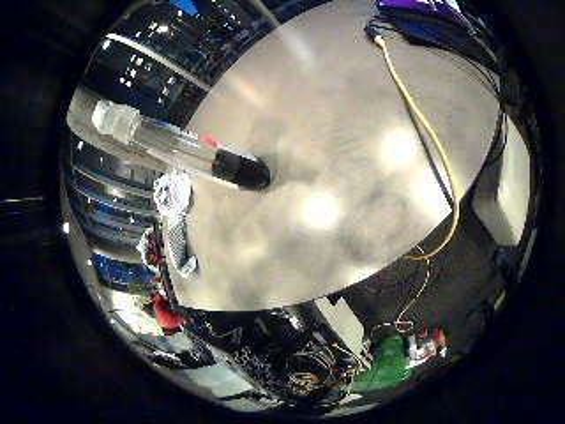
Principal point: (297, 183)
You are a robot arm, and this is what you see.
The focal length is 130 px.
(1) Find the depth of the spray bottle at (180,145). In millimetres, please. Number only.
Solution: 90
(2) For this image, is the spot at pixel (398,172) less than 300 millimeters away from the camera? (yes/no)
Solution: Yes
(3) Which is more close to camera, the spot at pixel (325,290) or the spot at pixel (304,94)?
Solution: spot at pixel (325,290)
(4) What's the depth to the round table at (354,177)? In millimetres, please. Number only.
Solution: 137
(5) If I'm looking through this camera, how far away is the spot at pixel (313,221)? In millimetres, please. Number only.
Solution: 146
